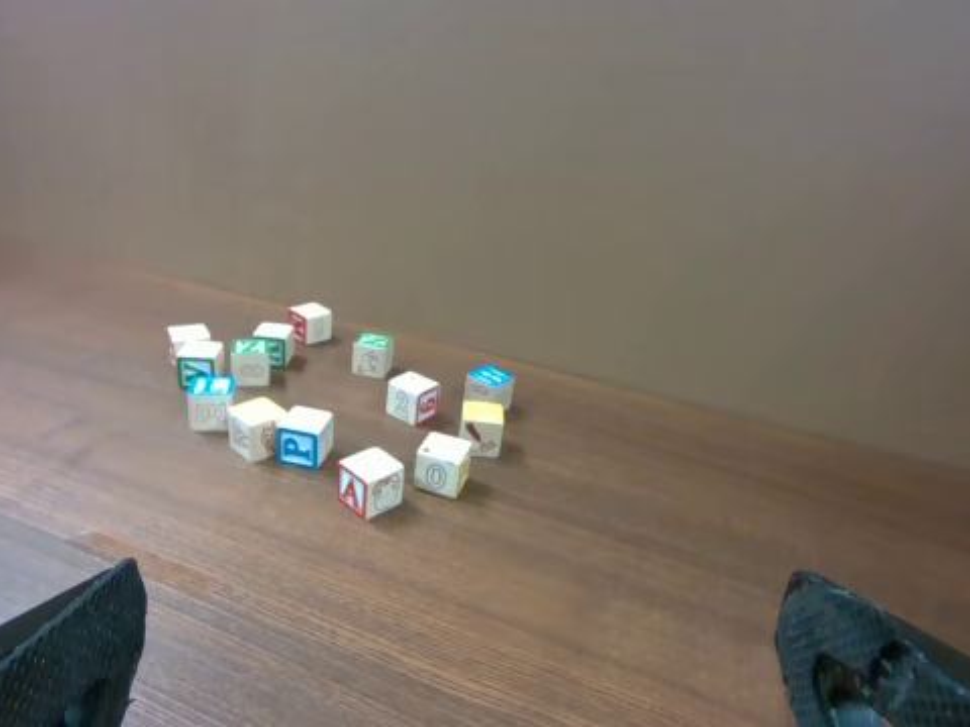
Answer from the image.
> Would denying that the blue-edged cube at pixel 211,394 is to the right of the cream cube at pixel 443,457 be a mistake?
no
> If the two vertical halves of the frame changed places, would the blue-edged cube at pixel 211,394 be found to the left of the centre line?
no
